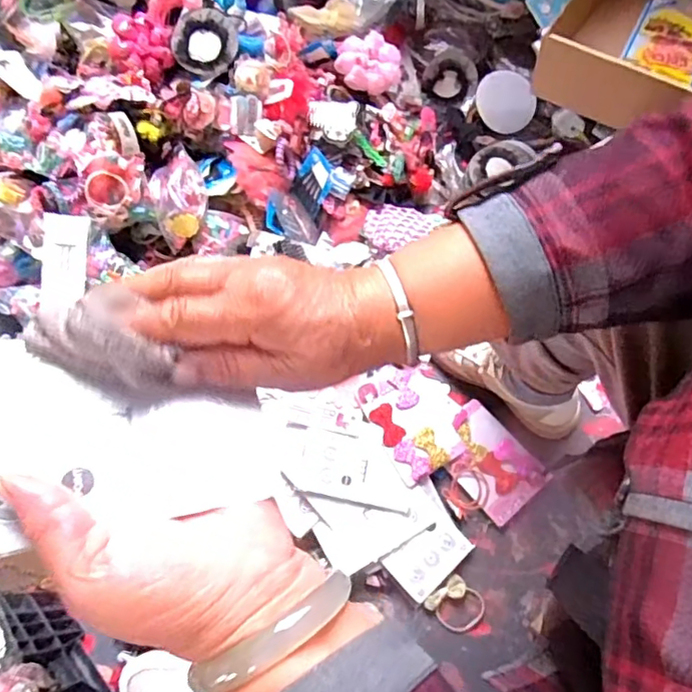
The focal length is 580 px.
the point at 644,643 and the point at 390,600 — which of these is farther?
the point at 390,600

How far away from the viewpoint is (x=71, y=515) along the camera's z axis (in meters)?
0.227

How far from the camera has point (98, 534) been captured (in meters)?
0.231

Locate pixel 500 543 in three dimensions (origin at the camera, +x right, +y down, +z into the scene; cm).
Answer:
(19.7, 25.1, 73.5)

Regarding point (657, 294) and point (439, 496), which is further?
point (439, 496)

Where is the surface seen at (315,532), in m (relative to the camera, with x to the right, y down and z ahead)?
(-0.035, 0.222, 0.698)

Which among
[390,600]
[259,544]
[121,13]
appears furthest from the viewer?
[121,13]

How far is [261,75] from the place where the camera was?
84.1cm

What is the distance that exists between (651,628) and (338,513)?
505mm

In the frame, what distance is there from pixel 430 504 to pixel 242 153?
542mm

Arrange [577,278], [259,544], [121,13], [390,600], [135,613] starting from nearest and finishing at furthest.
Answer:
[135,613]
[259,544]
[577,278]
[390,600]
[121,13]

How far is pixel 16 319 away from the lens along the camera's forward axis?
0.786m

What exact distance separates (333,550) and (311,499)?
66mm

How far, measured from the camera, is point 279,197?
839 mm

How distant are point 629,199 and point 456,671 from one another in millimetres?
602

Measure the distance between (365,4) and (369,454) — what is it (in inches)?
30.10

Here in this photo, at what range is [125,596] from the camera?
0.704 feet

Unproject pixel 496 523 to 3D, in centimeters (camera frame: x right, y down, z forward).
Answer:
(19.3, 22.7, 73.9)

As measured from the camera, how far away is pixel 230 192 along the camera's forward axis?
830 mm

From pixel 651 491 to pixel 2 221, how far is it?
2.649ft

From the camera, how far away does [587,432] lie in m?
0.769

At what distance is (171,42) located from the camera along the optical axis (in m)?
0.853

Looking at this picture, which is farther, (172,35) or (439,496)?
(172,35)
